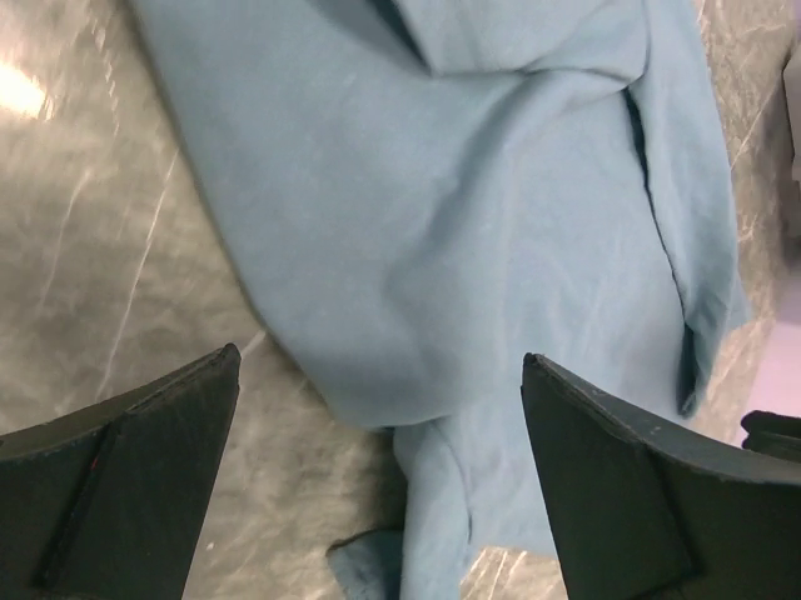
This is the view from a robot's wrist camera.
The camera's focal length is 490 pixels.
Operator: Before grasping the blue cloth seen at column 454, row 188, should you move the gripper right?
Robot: Yep.
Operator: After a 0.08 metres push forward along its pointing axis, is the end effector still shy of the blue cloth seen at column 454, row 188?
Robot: Yep.
